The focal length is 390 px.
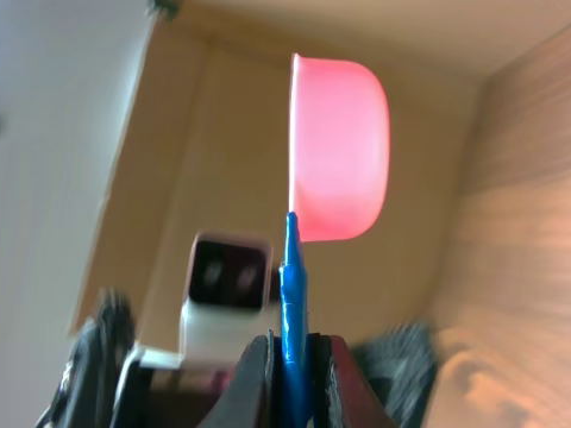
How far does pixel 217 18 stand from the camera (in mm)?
829

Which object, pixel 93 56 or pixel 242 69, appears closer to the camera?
pixel 242 69

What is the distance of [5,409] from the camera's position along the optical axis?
205.2 cm

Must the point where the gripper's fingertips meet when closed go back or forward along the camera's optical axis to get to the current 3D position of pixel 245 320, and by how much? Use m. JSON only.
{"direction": "forward", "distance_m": 0.106}

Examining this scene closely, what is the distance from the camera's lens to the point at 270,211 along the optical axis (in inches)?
33.56

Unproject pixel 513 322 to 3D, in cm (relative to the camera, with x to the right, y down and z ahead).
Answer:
(35.2, 16.8, 57.6)

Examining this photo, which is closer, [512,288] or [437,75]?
[512,288]

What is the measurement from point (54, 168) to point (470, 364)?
206.4 centimetres

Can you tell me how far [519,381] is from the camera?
53.4cm

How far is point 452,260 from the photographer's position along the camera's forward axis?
0.797 metres

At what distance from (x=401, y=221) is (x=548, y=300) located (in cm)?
35.9

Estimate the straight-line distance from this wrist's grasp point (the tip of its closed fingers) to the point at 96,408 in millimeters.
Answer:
52

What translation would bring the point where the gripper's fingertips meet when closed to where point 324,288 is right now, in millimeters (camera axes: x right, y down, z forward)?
(82, 128, 747)

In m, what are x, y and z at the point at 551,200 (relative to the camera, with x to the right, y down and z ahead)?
(0.404, -0.021, 0.564)

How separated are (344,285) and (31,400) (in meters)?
2.066

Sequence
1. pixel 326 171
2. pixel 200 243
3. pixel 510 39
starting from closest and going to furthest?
pixel 326 171
pixel 200 243
pixel 510 39

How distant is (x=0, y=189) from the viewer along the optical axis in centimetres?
197.4

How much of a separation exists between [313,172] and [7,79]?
2365 millimetres

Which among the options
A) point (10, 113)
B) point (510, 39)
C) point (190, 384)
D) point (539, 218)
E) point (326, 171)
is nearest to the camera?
point (326, 171)

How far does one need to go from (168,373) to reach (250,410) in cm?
13.6

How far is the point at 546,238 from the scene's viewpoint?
555 mm

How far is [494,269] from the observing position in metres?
0.654

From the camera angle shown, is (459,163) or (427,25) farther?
(459,163)

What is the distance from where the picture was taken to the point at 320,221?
0.127 m

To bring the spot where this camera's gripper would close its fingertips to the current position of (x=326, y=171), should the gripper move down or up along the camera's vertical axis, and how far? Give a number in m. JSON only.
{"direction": "up", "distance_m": 0.048}

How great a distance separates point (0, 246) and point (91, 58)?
1.052m

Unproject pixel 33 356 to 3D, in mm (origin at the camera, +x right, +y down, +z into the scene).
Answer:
(-1305, 739, 2044)
